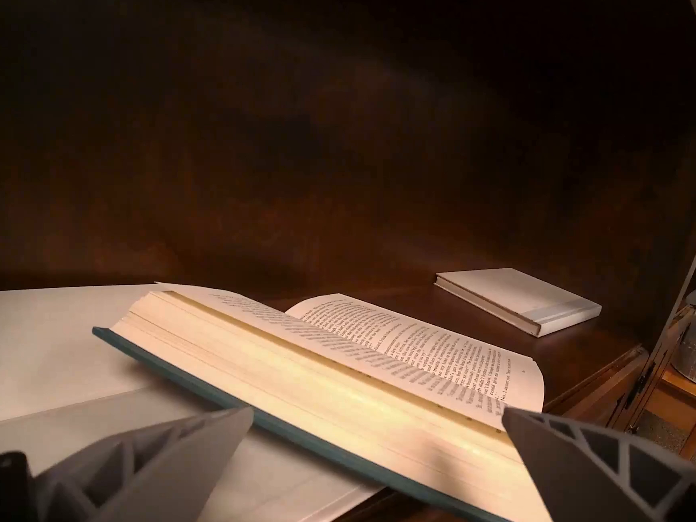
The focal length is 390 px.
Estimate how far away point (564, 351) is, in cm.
49.5
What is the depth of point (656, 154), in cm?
55.8
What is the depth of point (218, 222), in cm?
38.0
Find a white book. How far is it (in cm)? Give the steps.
Position in the image: (539, 308)
Endpoints: (452, 271), (575, 323)
Span in pixels = √((575 - 452)² + (323 - 271)²) = 134 px
Actual span ≈ 21.0 cm
Distance from the camera = focal length × actual span / span in pixels = 390 × 21.0 / 134 = 61.1 cm
